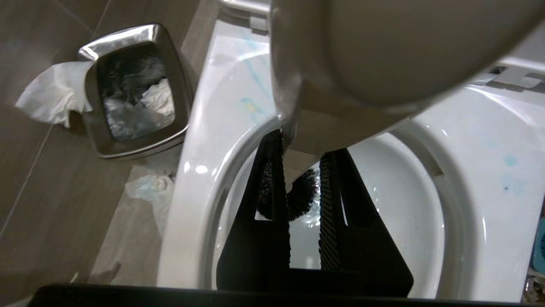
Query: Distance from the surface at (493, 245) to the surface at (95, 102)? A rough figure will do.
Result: approx 57cm
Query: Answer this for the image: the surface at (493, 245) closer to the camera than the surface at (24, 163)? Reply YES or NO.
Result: YES
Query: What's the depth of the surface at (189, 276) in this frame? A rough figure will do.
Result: The depth is 28cm.
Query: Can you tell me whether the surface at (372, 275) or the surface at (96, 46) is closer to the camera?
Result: The nearer one is the surface at (372, 275).
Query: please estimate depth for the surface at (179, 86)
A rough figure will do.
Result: It's about 46cm away.
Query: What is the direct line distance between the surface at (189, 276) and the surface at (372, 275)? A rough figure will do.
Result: They're about 26cm apart.
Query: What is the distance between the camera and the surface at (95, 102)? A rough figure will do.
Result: Depth: 45cm.
